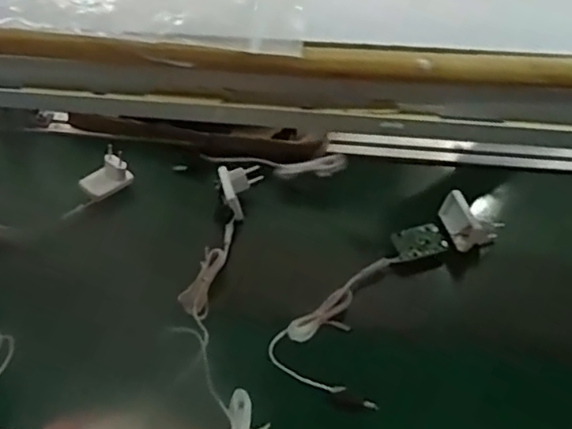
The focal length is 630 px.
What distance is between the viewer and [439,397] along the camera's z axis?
0.763 metres

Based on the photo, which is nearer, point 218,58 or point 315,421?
point 218,58

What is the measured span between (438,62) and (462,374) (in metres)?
0.582

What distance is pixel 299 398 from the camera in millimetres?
791

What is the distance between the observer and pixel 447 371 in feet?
2.511

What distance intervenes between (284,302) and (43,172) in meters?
0.386

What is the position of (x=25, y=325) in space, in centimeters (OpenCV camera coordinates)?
(-32.8, 14.1, 76.1)

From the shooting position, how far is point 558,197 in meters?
1.088

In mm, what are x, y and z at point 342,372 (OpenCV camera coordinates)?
(65, 192, 795)

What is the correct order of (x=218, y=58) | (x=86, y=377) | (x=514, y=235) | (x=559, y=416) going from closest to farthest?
1. (x=218, y=58)
2. (x=559, y=416)
3. (x=86, y=377)
4. (x=514, y=235)

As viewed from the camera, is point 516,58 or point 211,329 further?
point 211,329

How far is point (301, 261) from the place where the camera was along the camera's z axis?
812mm

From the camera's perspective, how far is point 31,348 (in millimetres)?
762

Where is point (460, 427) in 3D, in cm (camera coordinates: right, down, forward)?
(18.8, 23.4, 74.4)

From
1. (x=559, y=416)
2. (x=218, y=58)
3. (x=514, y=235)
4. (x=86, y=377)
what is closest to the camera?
(x=218, y=58)

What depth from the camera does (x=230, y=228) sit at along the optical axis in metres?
0.704

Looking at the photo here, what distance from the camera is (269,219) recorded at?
80.2 centimetres

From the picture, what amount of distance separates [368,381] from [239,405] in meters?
0.275

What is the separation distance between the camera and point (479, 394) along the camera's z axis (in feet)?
2.443

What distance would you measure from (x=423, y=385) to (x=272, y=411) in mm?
180

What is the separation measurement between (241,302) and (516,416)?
32.3cm

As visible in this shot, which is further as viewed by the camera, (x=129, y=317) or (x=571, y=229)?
(x=571, y=229)

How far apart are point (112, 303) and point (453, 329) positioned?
0.409 m
